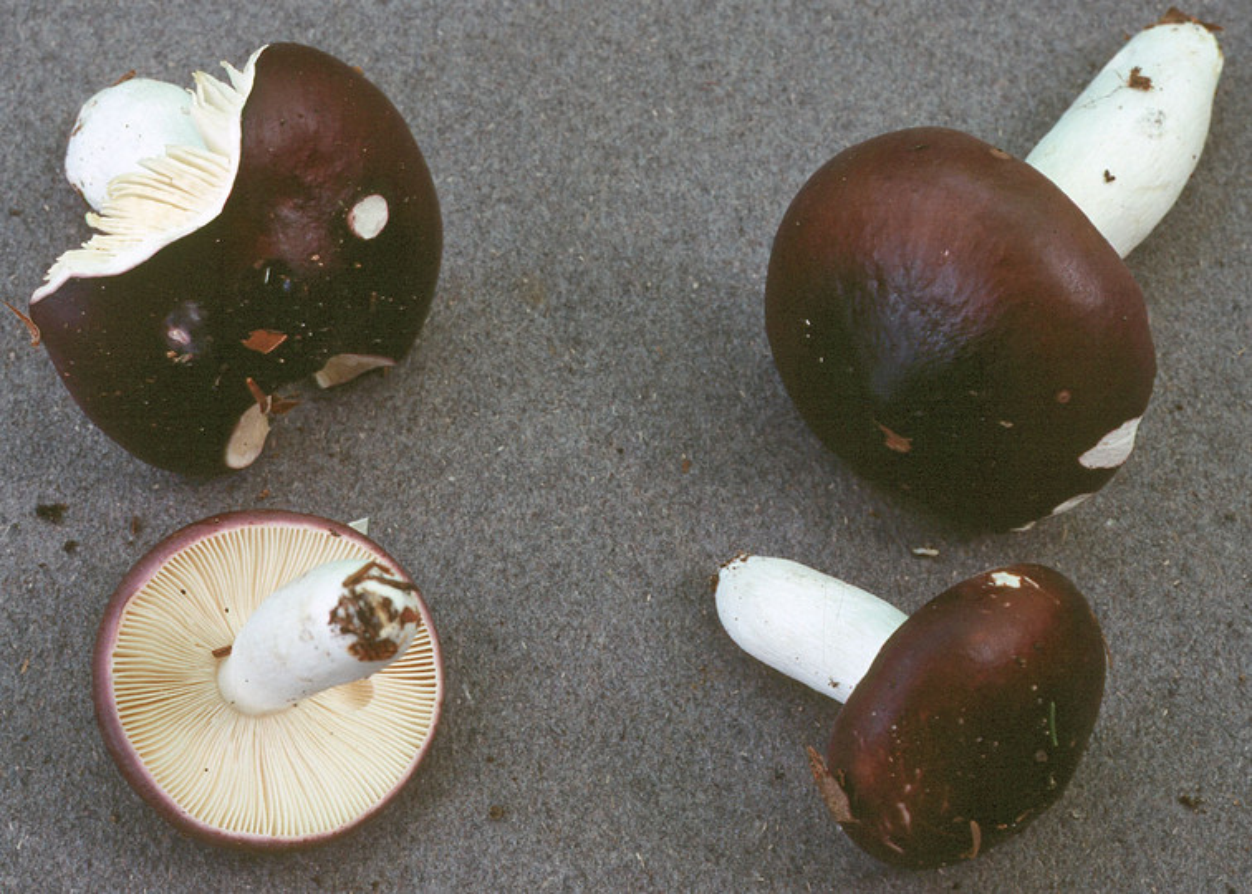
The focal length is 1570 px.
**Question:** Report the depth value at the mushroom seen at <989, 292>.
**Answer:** 32.1 cm

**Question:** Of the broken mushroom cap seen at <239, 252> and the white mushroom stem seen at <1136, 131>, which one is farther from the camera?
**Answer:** the white mushroom stem

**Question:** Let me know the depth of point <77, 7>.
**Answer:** 41.3 cm

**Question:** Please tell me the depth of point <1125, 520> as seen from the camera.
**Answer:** 40.0 cm

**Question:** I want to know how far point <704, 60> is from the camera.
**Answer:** 42.7 cm

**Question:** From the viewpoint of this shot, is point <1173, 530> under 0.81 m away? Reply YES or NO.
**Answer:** YES

